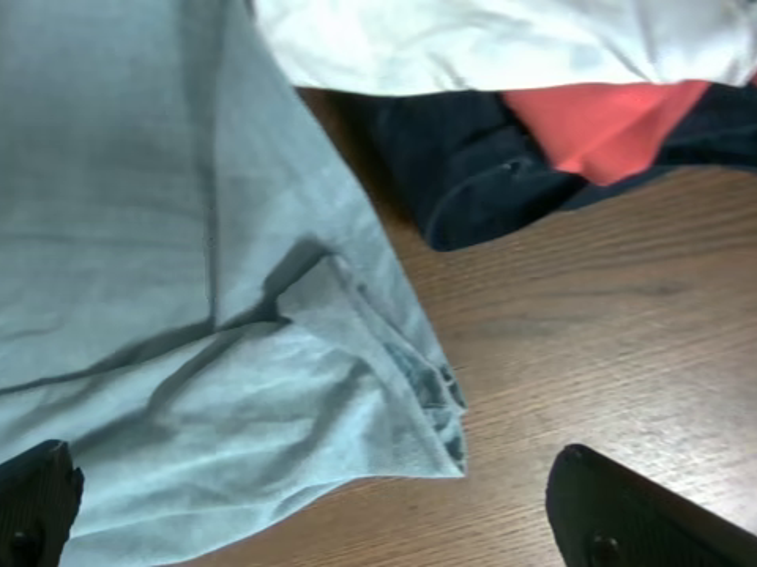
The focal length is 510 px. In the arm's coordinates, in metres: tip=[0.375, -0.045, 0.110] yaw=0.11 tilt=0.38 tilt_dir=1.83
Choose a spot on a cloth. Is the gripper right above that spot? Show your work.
Cloth: at (112, 284)
Where the gripper would land: (330, 353)
Gap right in the picture ≈ -0.092 m
Gap up in the picture ≈ 0.027 m
Picture right, in the arm's axes = (cos(yaw), sin(yaw)) = (cos(0.11), sin(0.11)) = (0.994, 0.110)
Picture up, in the arm's axes = (-sin(yaw), cos(yaw)) = (-0.110, 0.994)
Move = gap right · picture right + gap up · picture up = -0.092 · (0.994, 0.110) + 0.027 · (-0.110, 0.994) = (-0.094, 0.017) m
Target = tip + move = (0.375, -0.045) + (-0.094, 0.017) = (0.281, -0.028) m
Distance to move = √((-0.094)² + 0.017²) = 0.096 m
Lined up (within 0.02 m)? 0.096 ≥ 0.02, so no
